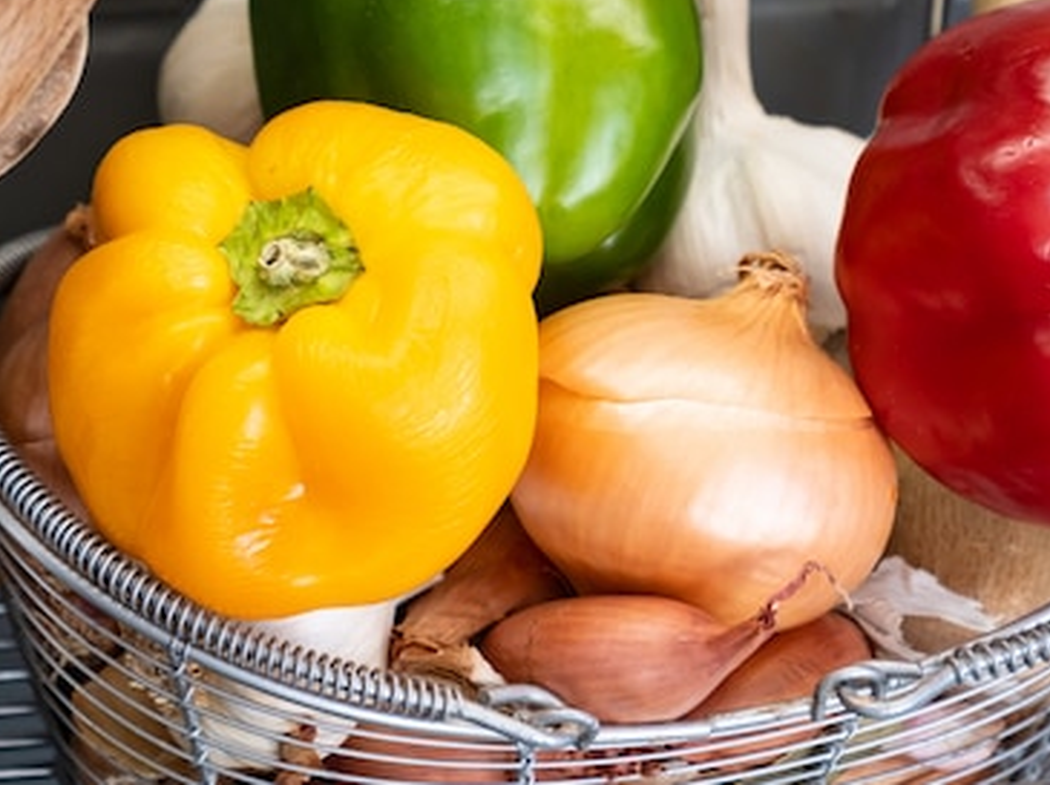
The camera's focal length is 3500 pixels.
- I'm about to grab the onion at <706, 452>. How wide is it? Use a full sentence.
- To fit around the onion at <706, 452>, the fingers should spread 67 millimetres.
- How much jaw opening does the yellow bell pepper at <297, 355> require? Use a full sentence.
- To fit around the yellow bell pepper at <297, 355>, the fingers should spread 82 millimetres.
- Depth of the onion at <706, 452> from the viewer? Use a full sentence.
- Relative to the camera, the onion at <706, 452> sits at a depth of 609 millimetres.
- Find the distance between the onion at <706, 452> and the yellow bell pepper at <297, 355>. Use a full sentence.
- In the real scene, the onion at <706, 452> and the yellow bell pepper at <297, 355> are separated by 78 millimetres, point to point.
